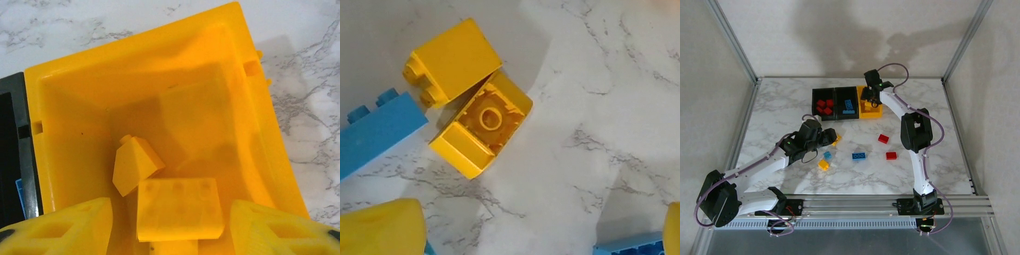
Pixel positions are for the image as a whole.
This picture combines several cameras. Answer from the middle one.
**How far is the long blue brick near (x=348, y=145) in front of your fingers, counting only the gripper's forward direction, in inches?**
Approx. 2.4 inches

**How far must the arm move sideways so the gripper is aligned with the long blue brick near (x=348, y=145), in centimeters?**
8.9 centimeters to the left

